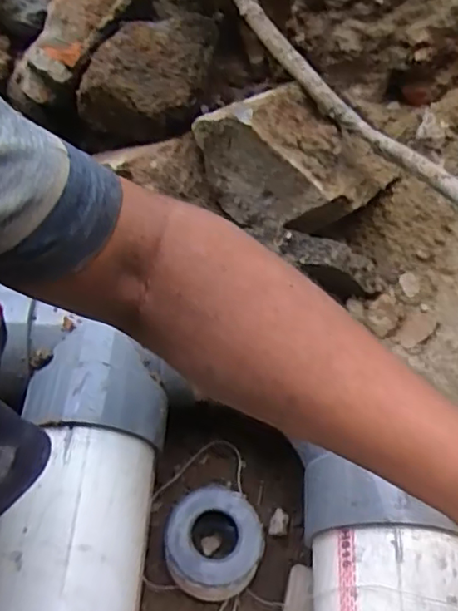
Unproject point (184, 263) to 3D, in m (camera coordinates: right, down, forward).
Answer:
(-0.023, -0.021, 0.308)

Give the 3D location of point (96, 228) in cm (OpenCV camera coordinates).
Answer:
(-6.1, -3.6, 27.9)

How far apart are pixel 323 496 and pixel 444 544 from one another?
0.290 feet

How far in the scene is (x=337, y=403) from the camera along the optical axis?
0.938 feet

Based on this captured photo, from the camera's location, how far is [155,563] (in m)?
0.569

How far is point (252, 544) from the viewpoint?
21.35 inches

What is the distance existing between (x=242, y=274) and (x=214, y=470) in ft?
1.190

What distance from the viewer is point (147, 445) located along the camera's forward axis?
1.631ft

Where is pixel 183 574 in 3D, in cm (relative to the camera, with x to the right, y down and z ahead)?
(-3.9, 23.0, 52.7)

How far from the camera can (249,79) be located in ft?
2.385

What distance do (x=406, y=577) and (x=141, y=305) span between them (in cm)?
26.0

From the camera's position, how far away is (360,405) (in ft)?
0.929

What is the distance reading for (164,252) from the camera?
1.017ft

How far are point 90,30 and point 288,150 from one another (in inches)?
9.75

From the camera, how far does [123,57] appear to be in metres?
0.610

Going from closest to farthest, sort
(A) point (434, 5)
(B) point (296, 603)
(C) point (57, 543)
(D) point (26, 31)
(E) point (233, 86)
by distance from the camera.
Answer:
(C) point (57, 543) < (B) point (296, 603) < (A) point (434, 5) < (D) point (26, 31) < (E) point (233, 86)

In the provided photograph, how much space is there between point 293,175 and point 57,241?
36.4 centimetres

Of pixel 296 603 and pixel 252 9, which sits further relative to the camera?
pixel 252 9

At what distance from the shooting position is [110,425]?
0.487m

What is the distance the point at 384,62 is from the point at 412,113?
6.7cm

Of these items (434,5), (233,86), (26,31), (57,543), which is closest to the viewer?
(57,543)

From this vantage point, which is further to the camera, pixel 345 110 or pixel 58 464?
pixel 345 110

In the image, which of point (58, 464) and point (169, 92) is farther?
point (169, 92)
